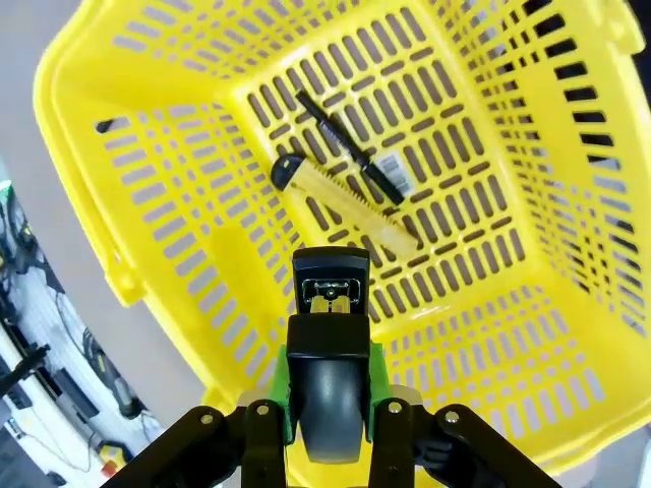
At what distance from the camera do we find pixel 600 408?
17.0 cm

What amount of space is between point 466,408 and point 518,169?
0.236 metres

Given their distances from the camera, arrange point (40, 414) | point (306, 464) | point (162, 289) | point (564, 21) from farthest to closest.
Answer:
point (40, 414), point (306, 464), point (162, 289), point (564, 21)

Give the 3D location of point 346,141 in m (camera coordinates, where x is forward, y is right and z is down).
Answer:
(0.296, 0.017, -0.091)

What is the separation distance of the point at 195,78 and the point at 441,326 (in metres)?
0.298

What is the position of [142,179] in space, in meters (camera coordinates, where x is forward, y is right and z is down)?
(0.191, -0.105, -0.041)

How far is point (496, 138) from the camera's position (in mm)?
276

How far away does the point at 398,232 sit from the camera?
1.033ft

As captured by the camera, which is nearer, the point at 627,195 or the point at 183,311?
the point at 627,195

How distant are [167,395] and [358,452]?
43.6cm

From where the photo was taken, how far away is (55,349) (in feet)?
2.359

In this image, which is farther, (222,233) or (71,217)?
(71,217)

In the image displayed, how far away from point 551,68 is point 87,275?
0.526 metres

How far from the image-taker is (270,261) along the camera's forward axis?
27.4 centimetres

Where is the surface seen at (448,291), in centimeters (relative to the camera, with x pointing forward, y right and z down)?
(33.8, 11.7, 3.8)

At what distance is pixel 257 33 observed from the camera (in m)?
0.229

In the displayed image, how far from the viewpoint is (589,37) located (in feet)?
0.345

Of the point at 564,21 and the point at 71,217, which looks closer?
the point at 564,21

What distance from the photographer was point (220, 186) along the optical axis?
0.254 m

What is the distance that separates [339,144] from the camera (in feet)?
1.002

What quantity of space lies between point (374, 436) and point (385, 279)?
0.259 meters

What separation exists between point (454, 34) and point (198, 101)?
0.206m

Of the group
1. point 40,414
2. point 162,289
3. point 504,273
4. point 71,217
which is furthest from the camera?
point 40,414
